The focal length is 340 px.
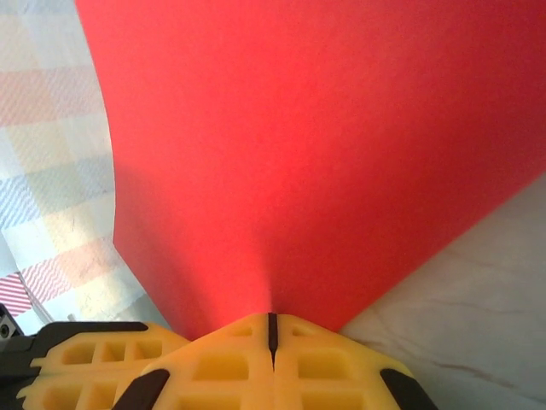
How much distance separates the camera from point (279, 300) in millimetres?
89

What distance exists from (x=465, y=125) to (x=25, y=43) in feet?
0.614

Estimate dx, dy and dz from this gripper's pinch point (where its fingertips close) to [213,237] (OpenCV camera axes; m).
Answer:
(-0.018, -0.026, 0.007)

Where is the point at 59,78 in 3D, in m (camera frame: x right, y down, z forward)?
(-0.089, -0.054, 0.141)

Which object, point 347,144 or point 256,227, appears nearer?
point 347,144

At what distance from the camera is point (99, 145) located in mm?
137

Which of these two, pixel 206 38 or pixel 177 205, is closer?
pixel 206 38

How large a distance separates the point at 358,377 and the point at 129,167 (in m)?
0.102

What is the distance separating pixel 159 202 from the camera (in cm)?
11.5

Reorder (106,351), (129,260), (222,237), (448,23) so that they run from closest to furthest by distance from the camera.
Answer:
1. (448,23)
2. (222,237)
3. (106,351)
4. (129,260)

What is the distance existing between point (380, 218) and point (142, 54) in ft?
0.249

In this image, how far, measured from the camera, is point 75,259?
0.248m

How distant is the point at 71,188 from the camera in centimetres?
18.7

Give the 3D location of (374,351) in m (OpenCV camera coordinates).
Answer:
(0.022, 0.030, 0.068)

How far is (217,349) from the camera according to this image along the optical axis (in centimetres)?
7.0

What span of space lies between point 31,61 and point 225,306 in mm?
147

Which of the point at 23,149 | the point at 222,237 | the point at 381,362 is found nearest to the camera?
the point at 381,362

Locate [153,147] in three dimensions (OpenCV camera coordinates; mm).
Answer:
(-36, -18, 104)

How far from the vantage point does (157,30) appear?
83 mm

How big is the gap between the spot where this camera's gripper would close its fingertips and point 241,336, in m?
0.019

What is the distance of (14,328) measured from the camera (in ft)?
0.489

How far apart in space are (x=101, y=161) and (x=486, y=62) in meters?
0.141

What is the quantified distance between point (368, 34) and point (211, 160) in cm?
4.9

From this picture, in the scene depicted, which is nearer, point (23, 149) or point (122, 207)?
point (122, 207)

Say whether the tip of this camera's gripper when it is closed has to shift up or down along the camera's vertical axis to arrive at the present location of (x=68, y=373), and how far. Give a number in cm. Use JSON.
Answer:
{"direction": "down", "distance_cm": 2.1}

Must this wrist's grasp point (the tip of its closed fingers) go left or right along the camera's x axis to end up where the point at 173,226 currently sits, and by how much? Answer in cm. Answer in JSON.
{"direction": "left", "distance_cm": 3.4}

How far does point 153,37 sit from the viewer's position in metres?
0.085
